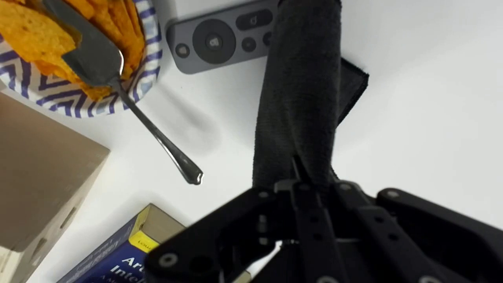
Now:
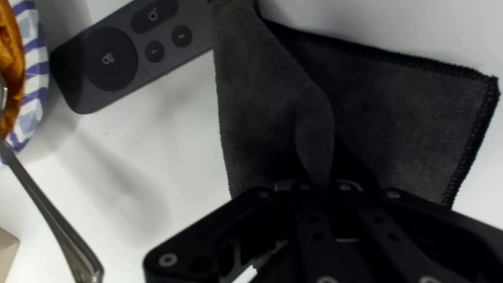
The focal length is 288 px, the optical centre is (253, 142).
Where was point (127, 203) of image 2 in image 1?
[188, 133]
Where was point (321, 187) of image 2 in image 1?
on the gripper
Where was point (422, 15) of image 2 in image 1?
[387, 43]
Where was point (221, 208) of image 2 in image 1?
on the gripper
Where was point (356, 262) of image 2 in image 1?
on the gripper
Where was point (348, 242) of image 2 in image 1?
on the gripper
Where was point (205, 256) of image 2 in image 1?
on the gripper
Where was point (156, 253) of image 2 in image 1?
on the gripper
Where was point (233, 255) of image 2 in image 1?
on the gripper
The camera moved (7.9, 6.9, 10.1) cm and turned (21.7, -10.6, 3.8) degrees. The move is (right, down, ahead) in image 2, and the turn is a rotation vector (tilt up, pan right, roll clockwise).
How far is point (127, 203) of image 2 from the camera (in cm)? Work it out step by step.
Match in image 1: (188, 133)
Lens distortion: small
Corrected for the turn = (188, 133) rotated by (-21.7, 10.6, -3.8) degrees = (244, 248)
Parallax in x = 244 - 127 = 117 px
Pixels from centre = 244 - 253 = -9 px
Depth = (focal length × move right - pixels from centre × move ahead) / parallax = (288 × 7.9 - (-9) × 10.1) / 117 = (2275.2 - (-90.9)) / 117 = 2366.1 / 117 = 20.2 cm
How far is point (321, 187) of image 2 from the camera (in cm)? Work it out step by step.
Match in image 1: it moves with the camera, so can't triangulate
Estimated depth ≈ 13.4 cm
